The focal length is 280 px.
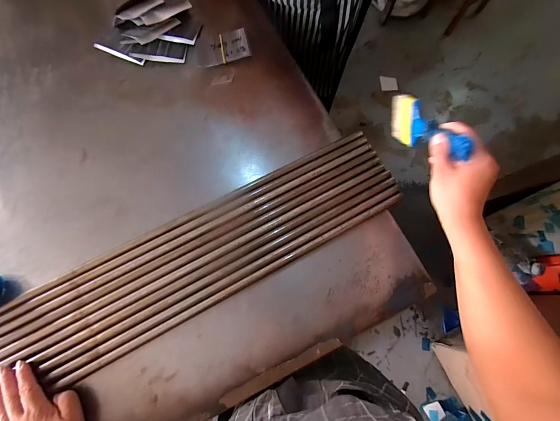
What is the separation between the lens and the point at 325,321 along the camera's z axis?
1.465 feet

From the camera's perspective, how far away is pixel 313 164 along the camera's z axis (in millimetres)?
507

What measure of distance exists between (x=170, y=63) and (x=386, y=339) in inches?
50.81

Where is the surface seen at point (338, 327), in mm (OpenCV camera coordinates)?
(94, 188, 444)

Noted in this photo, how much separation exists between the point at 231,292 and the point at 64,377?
27.3 cm

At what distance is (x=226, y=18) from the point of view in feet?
1.99

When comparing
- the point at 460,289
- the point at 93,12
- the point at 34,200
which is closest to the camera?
the point at 460,289

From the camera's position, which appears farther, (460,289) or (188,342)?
(188,342)

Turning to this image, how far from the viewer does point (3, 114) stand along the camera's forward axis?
1.738 feet

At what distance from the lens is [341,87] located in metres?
1.68

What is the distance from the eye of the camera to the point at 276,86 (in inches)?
22.44

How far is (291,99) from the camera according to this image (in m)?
0.56

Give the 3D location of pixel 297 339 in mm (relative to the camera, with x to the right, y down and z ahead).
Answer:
(28, 205, 439)

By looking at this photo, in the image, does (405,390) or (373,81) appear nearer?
(405,390)

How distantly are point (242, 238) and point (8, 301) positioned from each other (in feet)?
1.28

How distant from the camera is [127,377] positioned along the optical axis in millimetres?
420

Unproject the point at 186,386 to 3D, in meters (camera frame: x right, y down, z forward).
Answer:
(-0.142, 0.267, 0.420)

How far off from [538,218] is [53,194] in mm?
1534

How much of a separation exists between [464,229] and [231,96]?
469mm

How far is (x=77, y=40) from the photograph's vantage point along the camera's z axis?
59.1cm

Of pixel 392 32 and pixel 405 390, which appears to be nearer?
pixel 405 390

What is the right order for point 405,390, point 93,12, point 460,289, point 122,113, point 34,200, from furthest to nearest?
point 405,390, point 93,12, point 122,113, point 34,200, point 460,289

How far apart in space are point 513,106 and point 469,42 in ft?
1.64
